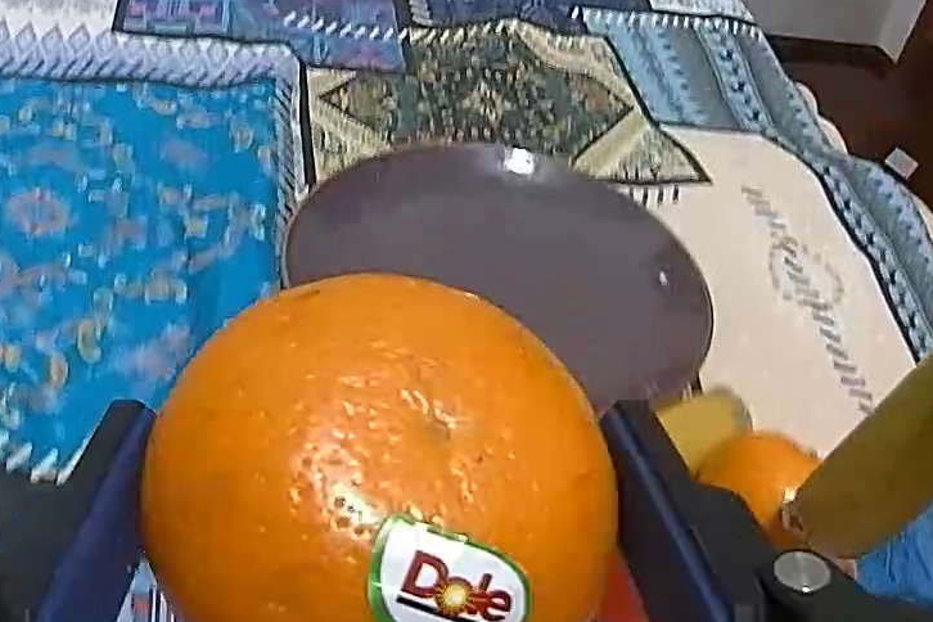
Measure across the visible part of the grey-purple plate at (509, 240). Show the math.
Actual size ≈ 19.6 cm
Opposite edges: (323, 182), (711, 339)
Size in pixels = sqrt((711 - 323)^2 + (339 - 182)^2) = 419 px
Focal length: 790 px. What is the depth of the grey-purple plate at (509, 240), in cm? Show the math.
Distance = focal length * actual size / size in pixels = 790 * 19.6 / 419 = 37.0 cm
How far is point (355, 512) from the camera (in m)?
0.080
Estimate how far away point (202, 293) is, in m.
0.321
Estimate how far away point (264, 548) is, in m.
0.079
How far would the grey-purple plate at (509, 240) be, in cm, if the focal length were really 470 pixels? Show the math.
Distance = focal length * actual size / size in pixels = 470 * 19.6 / 419 = 22.0 cm
